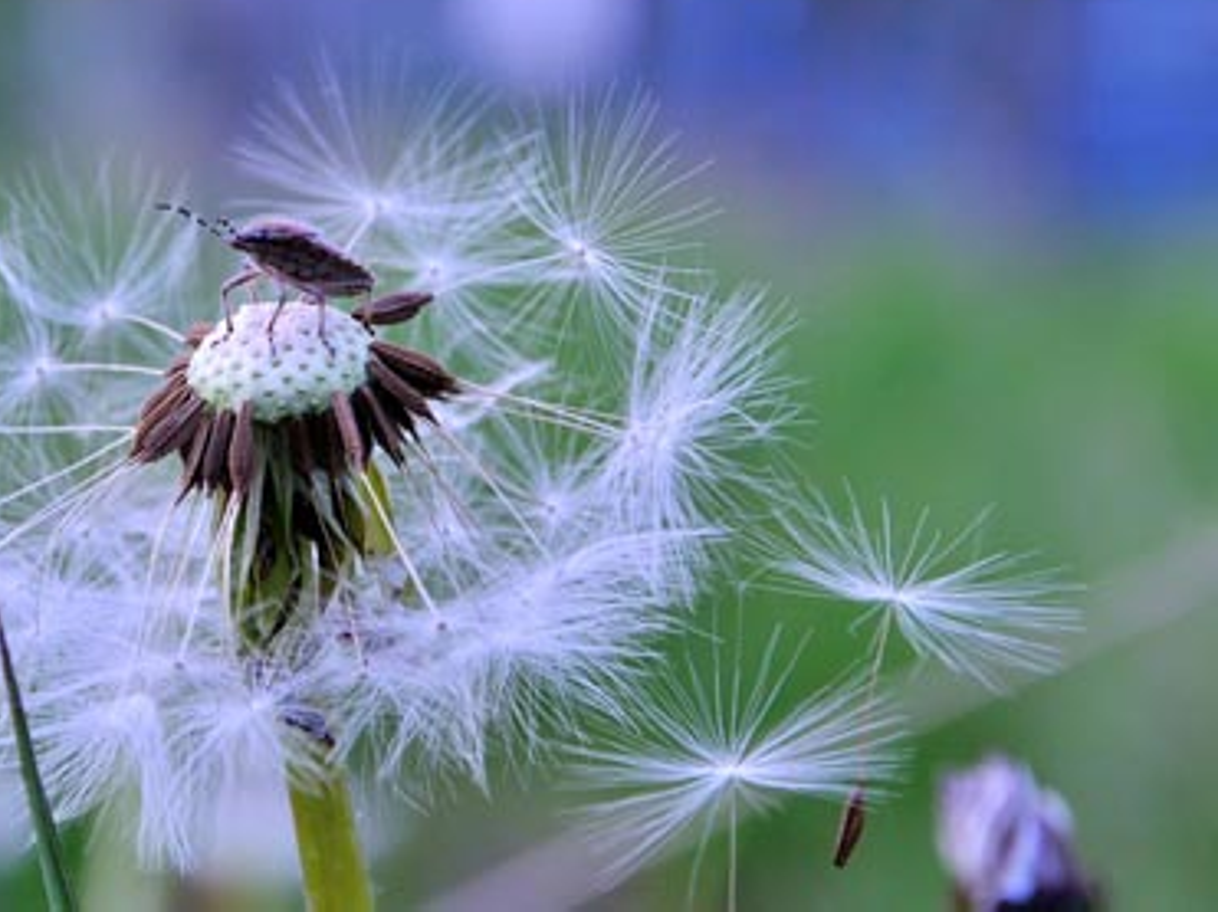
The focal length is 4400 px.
Prompt: what length is the dandelion seed at (723, 759)
Response: 14 mm

Prompt: what depth is the white dandelion puff at (356, 483) at
Response: 199 mm

